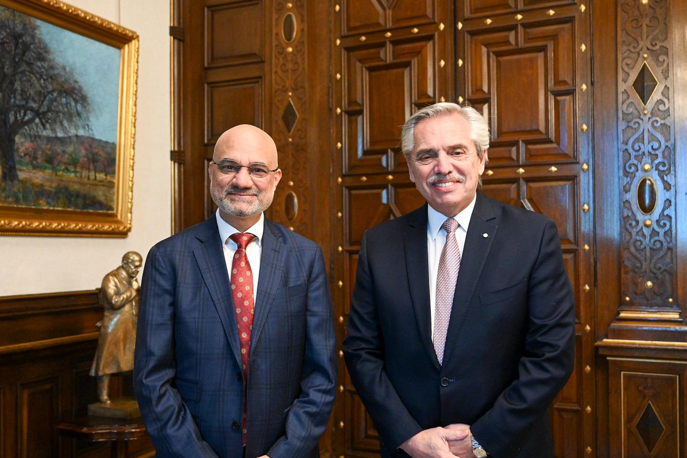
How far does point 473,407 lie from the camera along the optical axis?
74.3 inches

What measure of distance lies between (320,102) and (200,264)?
2.47 m

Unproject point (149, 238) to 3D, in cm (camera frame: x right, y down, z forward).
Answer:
(-126, 6, 414)

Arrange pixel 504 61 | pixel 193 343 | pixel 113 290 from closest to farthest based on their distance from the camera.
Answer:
pixel 193 343 → pixel 113 290 → pixel 504 61

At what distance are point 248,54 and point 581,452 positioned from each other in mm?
3191

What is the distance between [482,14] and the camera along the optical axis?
12.5 ft

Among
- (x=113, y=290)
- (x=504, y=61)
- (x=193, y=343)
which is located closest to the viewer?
(x=193, y=343)

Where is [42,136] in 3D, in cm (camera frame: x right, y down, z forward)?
(-156, -48, 331)

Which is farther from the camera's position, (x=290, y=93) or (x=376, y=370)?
(x=290, y=93)

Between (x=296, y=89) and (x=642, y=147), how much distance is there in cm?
207

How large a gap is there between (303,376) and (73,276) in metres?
2.03

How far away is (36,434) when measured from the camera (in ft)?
10.7

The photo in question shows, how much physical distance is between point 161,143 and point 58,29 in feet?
3.44

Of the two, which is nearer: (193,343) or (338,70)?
(193,343)

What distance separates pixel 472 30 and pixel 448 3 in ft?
0.77

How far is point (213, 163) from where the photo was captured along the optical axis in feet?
6.52

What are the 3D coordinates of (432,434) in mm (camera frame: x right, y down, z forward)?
(251, 584, 1836)

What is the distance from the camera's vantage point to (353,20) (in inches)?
163

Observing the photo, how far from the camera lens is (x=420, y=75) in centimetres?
393

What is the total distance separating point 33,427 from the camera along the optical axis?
10.6ft

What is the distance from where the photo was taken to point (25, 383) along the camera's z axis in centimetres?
319

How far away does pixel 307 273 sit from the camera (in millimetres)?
2008

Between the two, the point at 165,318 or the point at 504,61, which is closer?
the point at 165,318
